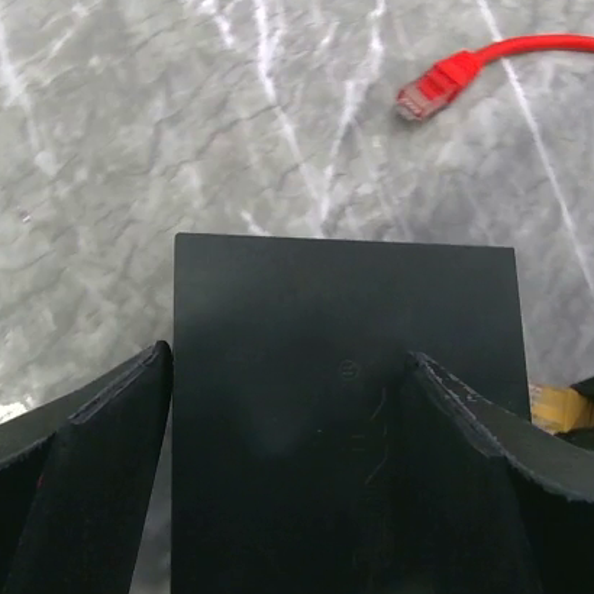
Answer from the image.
Jaw opening for the red plug near (429, 94)? Answer: 1.4 cm
How far does the camera sit from the red plug near (429, 94)? Answer: 20.3 cm
